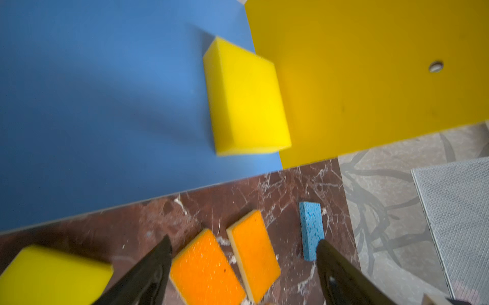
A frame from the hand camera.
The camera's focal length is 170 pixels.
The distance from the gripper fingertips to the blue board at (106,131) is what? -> About 98mm.
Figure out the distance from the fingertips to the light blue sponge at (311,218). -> About 388mm.
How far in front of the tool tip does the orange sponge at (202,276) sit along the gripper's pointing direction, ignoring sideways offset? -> About 74mm.
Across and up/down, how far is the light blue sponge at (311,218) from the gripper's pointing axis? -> Right: 173mm, down: 243mm.
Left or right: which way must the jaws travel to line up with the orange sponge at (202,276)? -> Left.
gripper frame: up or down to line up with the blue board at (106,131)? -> Up.
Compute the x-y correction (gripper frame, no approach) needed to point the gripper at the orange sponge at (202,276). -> Left: 53mm, down: 155mm.
